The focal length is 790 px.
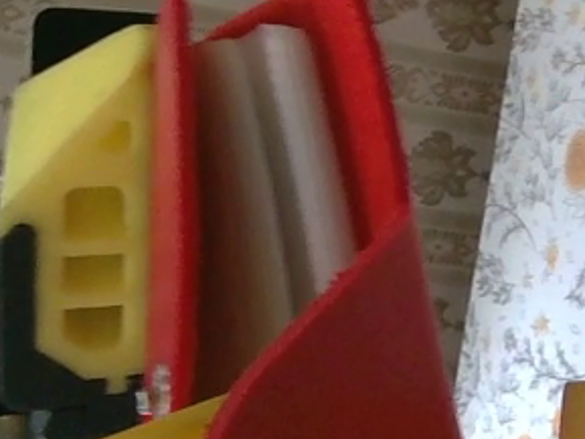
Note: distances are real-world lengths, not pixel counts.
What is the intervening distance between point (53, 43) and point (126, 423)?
112mm

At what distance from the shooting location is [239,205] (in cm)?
9.7

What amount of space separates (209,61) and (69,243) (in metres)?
0.06

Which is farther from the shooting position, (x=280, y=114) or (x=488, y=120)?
(x=488, y=120)

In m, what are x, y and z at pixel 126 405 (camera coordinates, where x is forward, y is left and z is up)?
(0.162, 0.031, -0.035)

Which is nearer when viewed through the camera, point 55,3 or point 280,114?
point 280,114

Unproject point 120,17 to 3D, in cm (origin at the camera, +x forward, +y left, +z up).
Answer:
(23.4, 4.9, 5.9)

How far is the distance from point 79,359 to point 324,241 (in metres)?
0.08

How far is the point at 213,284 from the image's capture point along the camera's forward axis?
10.0cm

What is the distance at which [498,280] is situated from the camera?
0.59 meters

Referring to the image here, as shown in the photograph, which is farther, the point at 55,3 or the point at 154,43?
the point at 55,3

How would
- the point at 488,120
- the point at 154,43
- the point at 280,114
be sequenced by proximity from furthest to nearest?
the point at 488,120 → the point at 154,43 → the point at 280,114

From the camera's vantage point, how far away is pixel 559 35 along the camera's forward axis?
529 mm

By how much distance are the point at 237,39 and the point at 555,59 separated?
0.48 meters

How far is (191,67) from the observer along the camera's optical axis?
0.322ft

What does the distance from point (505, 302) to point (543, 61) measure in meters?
0.18

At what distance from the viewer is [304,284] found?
9.3cm

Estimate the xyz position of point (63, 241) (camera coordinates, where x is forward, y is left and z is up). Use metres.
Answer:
(0.144, 0.038, -0.003)

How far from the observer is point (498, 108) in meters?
0.70

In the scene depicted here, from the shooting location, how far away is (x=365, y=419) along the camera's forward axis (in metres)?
0.09

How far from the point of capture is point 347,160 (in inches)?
3.67

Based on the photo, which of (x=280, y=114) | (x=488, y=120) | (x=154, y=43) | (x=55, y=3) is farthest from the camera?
(x=488, y=120)
